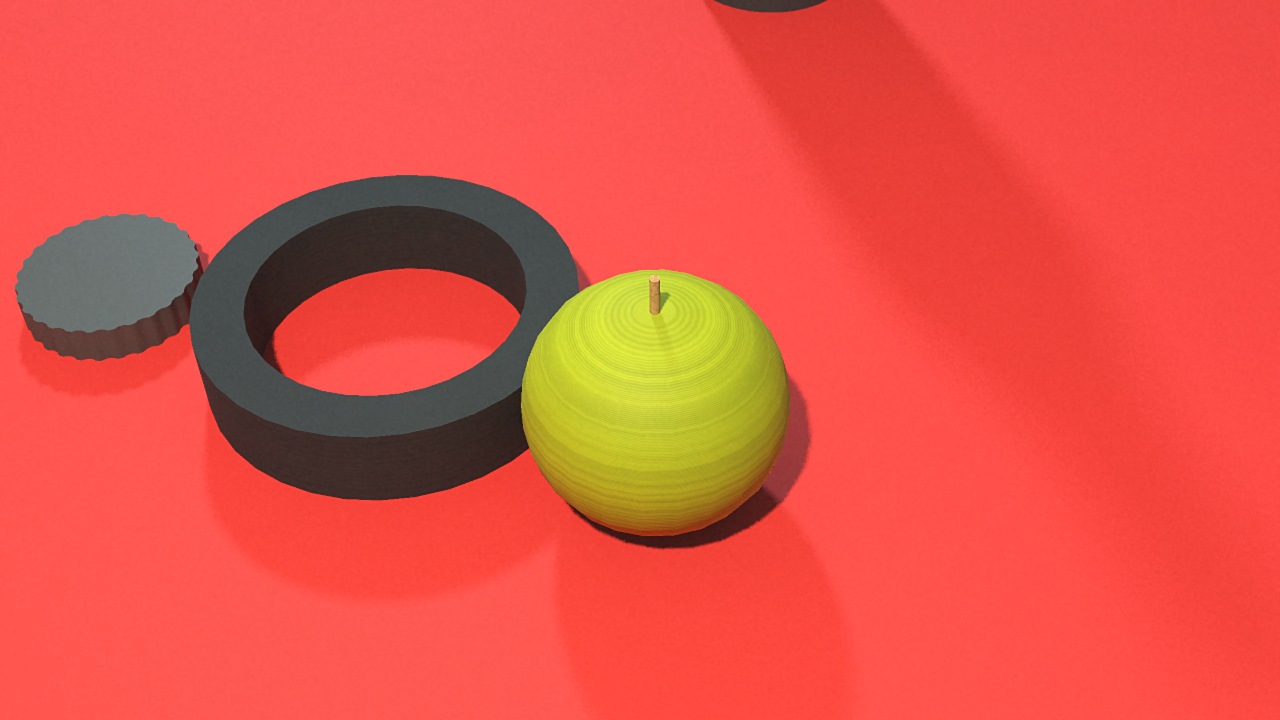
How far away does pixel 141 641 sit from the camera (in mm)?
376

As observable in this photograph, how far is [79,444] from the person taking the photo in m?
0.422

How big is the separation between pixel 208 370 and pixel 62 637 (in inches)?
2.95

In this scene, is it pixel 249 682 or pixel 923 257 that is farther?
pixel 923 257

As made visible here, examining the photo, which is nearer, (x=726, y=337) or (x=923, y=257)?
(x=726, y=337)

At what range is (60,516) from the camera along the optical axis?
40.4 cm

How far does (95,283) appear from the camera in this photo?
45.1 cm

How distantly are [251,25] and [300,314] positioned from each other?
157mm

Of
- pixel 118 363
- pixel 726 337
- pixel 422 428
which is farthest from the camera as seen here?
pixel 118 363

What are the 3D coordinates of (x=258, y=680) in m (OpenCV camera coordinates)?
(-0.089, 0.075, 0.368)

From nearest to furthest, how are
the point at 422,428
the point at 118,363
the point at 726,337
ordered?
the point at 726,337
the point at 422,428
the point at 118,363

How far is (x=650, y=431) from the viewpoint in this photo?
356 millimetres

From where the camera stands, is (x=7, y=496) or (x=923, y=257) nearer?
(x=7, y=496)

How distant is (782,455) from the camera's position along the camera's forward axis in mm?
416

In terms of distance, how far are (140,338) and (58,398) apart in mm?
27

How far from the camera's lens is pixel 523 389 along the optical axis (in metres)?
0.383

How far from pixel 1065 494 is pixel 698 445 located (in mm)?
108

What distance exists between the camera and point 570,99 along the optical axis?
1.742 ft

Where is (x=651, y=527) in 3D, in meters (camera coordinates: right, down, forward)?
(0.003, 0.040, 0.373)

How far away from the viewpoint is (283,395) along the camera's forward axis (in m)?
0.400

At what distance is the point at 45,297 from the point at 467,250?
11.9cm

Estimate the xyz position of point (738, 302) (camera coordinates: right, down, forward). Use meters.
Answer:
(0.024, -0.014, 0.380)

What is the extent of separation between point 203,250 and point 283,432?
0.107 metres
